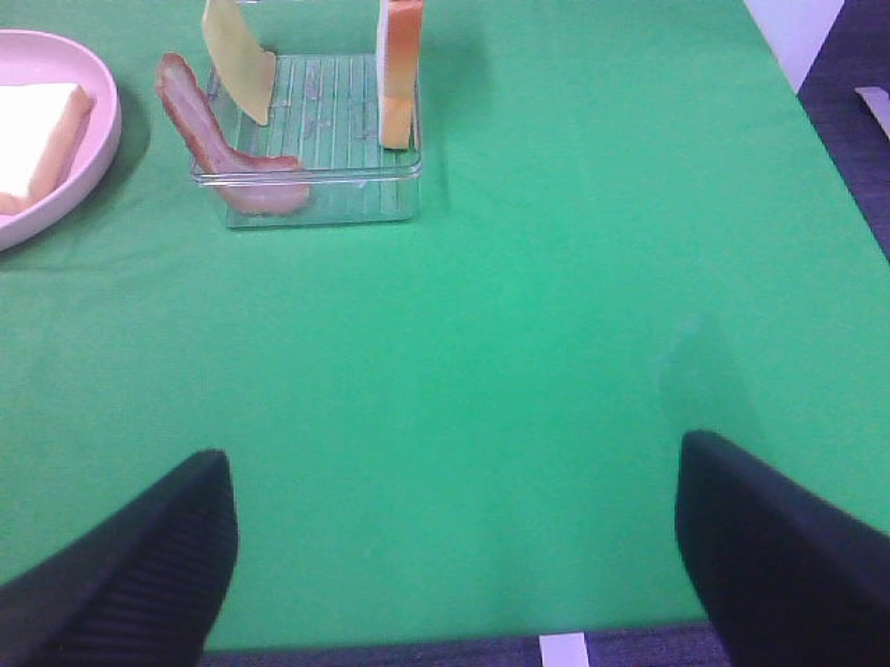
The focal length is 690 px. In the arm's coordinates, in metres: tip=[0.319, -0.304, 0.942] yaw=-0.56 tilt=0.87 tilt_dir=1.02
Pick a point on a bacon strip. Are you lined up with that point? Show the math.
Bacon strip: at (187, 104)
Where the gripper would land if lowered straight down: (438, 613)
Offset right in the image ~ -0.140 m
Offset up in the image ~ 0.258 m
Image right, in the arm's axes = (cos(yaw), sin(yaw)) = (cos(-0.56), sin(-0.56)) = (0.847, -0.531)
Image up, in the arm's axes = (-sin(yaw), cos(yaw)) = (0.531, 0.847)
Move = offset right * image right + offset up * image up = -0.140 * (0.847, -0.531) + 0.258 * (0.531, 0.847) = (0.018, 0.293) m
Goal = tip + move = (0.319, -0.304) + (0.018, 0.293) = (0.337, -0.011) m
Distance to move = sqrt(0.018**2 + 0.293**2) = 0.294 m
Lined up (within 0.02 m)? 0.294 >= 0.02, so no
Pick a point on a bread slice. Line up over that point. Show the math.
Bread slice: at (399, 24)
Where the gripper would land if lowered straight down: (438, 613)
Offset right in the image ~ -0.021 m
Offset up in the image ~ 0.295 m
Image right, in the arm's axes = (cos(yaw), sin(yaw)) = (cos(-0.56), sin(-0.56)) = (0.847, -0.531)
Image up, in the arm's axes = (-sin(yaw), cos(yaw)) = (0.531, 0.847)
Move = offset right * image right + offset up * image up = -0.021 * (0.847, -0.531) + 0.295 * (0.531, 0.847) = (0.139, 0.261) m
Goal = tip + move = (0.319, -0.304) + (0.139, 0.261) = (0.458, -0.043) m
Distance to move = sqrt(0.139**2 + 0.261**2) = 0.296 m
Lined up already (within 0.02 m)? 0.296 >= 0.02, so no
